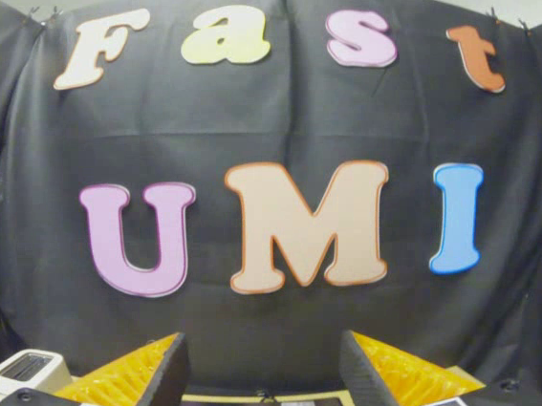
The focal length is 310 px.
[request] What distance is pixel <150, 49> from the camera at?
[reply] Close to 734mm.
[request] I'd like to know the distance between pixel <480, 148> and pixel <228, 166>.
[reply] Just about 693mm.
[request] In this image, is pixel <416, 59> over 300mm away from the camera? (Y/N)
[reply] Y
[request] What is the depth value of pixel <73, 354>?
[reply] About 660mm from the camera.
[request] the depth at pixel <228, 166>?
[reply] Pixel <228, 166> sits about 698mm away.
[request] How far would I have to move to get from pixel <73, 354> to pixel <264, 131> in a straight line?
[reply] About 878mm apart.
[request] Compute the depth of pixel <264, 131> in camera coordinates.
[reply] Pixel <264, 131> sits about 708mm away.
